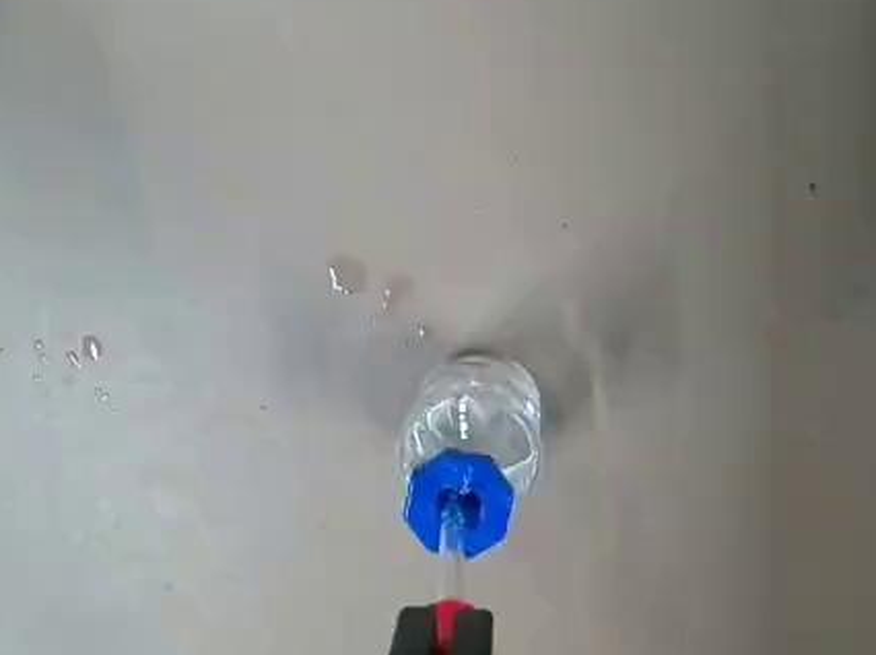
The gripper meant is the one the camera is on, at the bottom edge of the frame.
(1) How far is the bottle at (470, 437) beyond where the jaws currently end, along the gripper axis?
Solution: Approx. 12.8 cm.
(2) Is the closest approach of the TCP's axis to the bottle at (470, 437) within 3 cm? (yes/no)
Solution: yes
